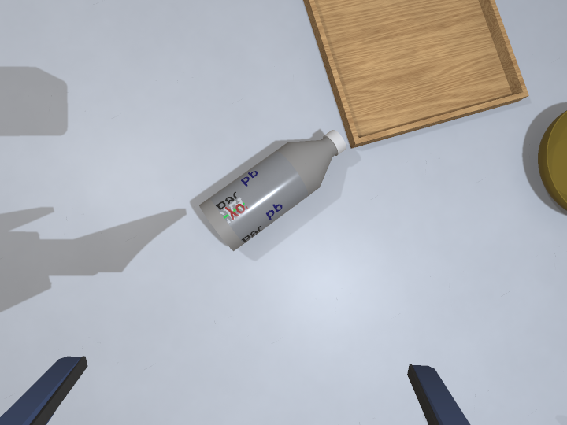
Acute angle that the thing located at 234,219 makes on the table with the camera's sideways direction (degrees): 37
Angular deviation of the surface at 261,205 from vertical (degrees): 69
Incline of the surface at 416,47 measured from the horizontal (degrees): 0
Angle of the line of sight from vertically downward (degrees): 7
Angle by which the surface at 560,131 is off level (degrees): 29
